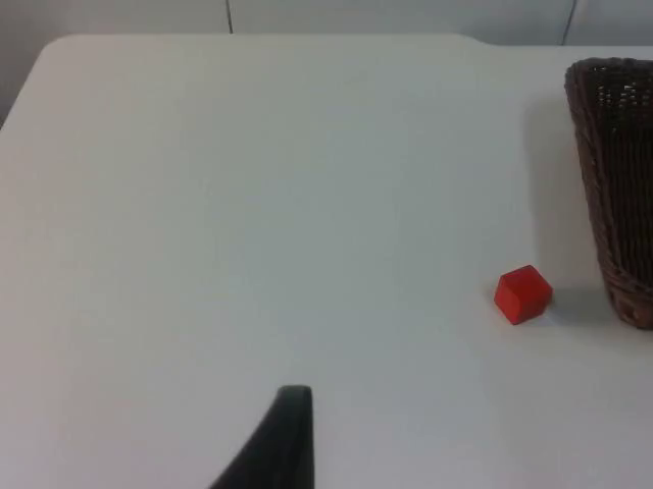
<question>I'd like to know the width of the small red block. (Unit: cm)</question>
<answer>approximately 3.9 cm</answer>
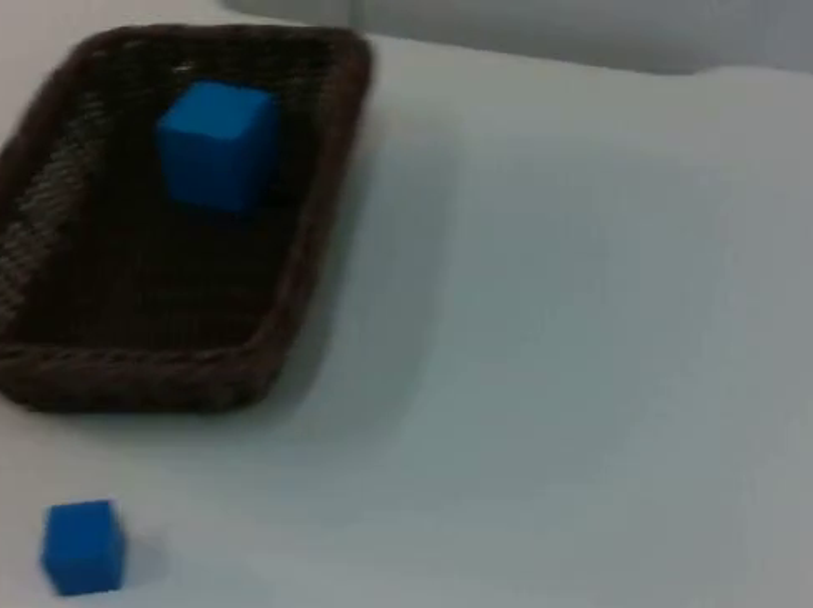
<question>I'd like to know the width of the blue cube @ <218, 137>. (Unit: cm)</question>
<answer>approximately 7.1 cm</answer>
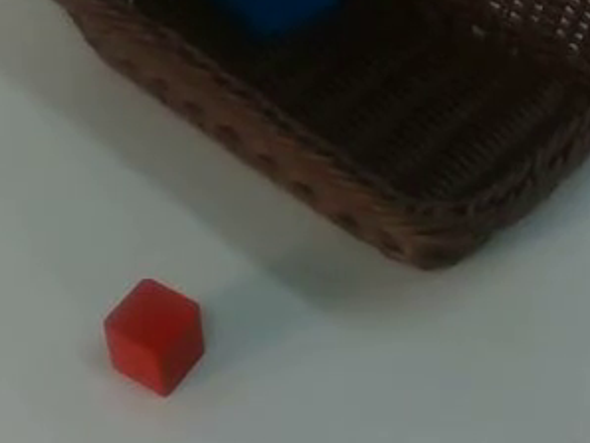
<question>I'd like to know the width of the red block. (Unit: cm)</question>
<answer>approximately 3.7 cm</answer>
